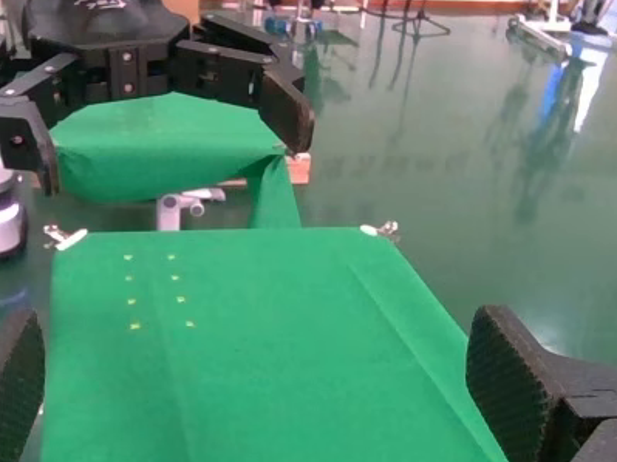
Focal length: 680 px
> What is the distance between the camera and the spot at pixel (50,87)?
28.0 cm
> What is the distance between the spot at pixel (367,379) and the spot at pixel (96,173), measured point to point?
93.8 cm
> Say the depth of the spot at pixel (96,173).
155.0 cm
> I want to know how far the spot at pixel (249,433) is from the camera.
77.3 cm
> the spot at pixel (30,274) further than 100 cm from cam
Yes
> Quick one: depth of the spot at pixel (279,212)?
162.6 cm
